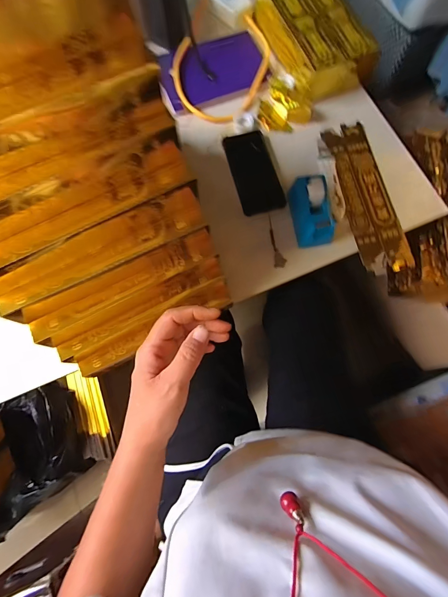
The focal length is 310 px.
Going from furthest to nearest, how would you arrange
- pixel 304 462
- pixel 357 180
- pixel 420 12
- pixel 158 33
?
pixel 420 12
pixel 158 33
pixel 357 180
pixel 304 462

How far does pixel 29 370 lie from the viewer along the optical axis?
1.676 ft

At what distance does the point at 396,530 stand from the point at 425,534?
0.088ft

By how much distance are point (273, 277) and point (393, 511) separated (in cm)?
33.7

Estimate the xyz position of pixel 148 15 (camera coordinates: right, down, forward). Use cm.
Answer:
(-15.1, -56.7, 61.8)

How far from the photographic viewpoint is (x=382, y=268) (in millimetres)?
515

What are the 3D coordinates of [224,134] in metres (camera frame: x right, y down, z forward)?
(0.001, -0.314, 0.590)

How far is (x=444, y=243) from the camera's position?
21.94 inches

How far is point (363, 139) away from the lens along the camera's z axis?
0.580 metres

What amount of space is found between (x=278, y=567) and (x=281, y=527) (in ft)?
0.105

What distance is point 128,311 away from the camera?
0.401 metres

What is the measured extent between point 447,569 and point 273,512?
0.385 feet

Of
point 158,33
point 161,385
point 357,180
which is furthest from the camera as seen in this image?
point 158,33

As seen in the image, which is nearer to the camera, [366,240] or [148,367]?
[148,367]

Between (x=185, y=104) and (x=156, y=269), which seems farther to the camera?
(x=185, y=104)

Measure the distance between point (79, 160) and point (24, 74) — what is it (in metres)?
0.065

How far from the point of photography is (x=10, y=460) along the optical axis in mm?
878

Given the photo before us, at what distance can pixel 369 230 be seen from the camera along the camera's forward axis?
531 mm

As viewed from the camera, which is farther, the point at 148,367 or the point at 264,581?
the point at 148,367

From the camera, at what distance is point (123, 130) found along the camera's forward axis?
0.267 metres

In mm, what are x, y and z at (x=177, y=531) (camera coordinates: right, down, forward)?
(-40, 201, 266)

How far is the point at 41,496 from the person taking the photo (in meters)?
0.746

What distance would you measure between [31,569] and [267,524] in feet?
1.584
